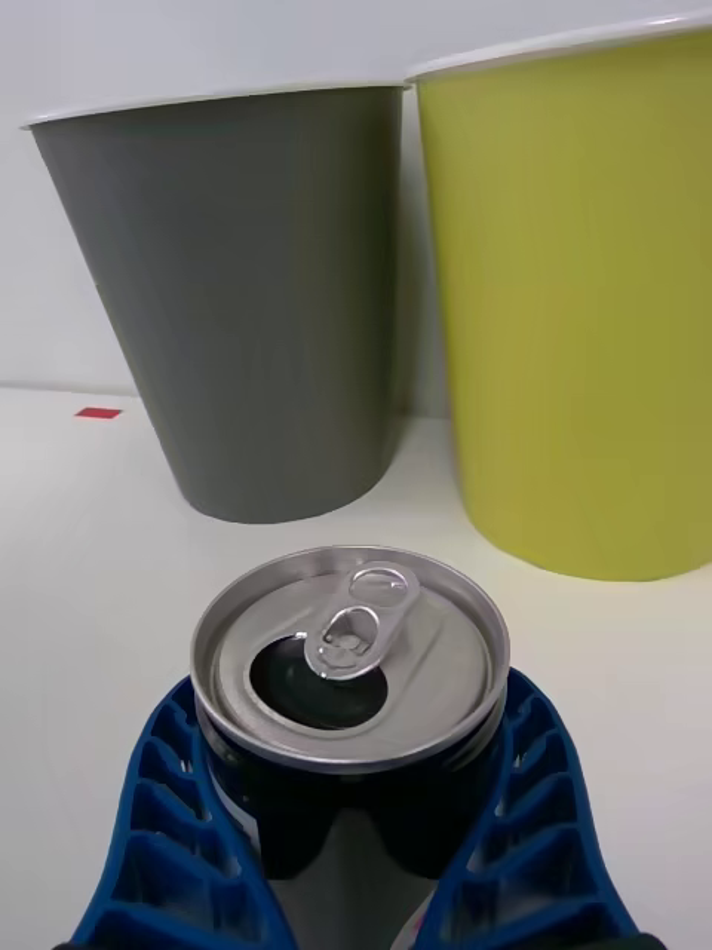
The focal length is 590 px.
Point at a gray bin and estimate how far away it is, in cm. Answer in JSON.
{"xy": [251, 285], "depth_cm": 28.3}
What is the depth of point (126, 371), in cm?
58.1
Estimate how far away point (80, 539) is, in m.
0.38
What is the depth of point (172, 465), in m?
0.39
